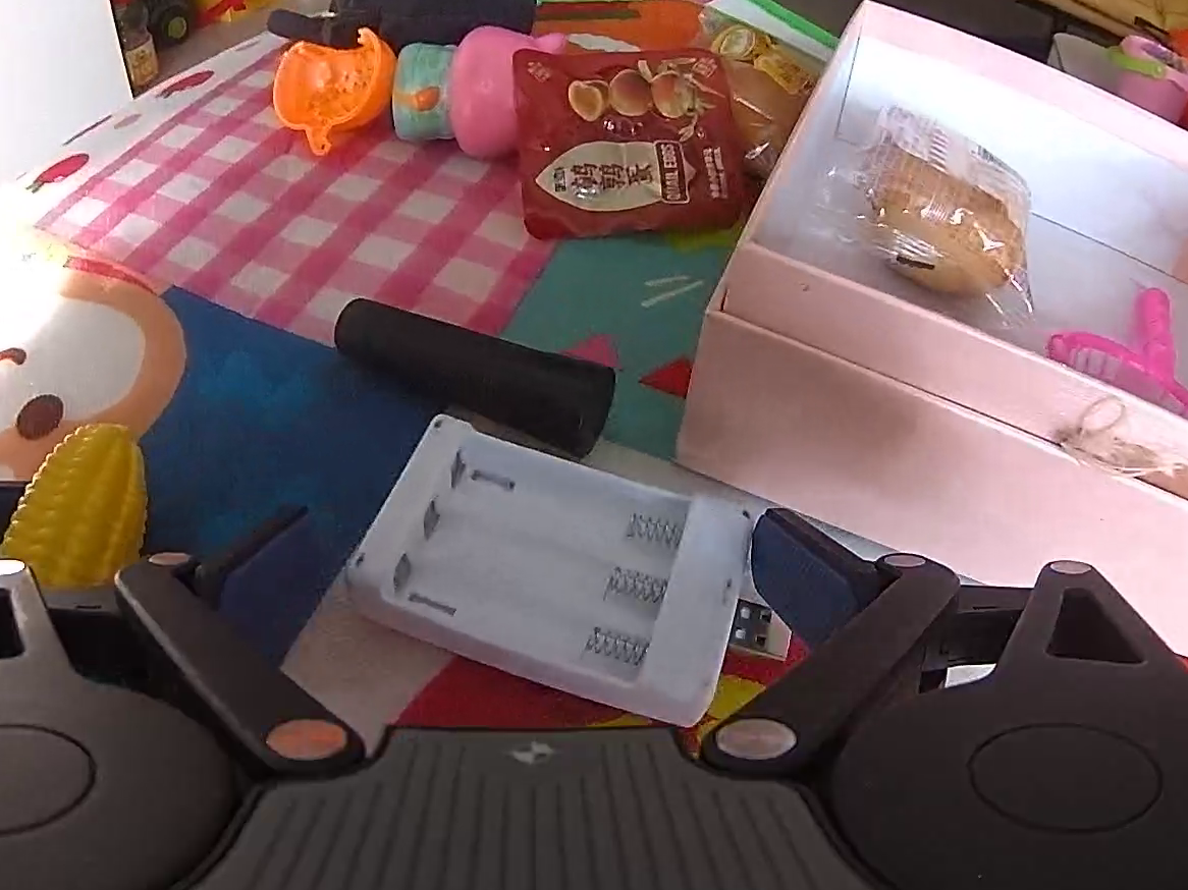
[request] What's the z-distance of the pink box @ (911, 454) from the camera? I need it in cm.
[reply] Around 14.7 cm.
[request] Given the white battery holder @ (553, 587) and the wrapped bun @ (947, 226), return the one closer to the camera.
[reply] The white battery holder.
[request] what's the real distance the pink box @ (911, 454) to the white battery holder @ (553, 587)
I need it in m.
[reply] Around 0.081 m.
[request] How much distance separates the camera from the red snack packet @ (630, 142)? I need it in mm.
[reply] Around 256 mm.
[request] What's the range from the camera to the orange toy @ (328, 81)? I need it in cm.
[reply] Around 28.3 cm.
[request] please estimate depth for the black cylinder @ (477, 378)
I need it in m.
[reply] Around 0.186 m.
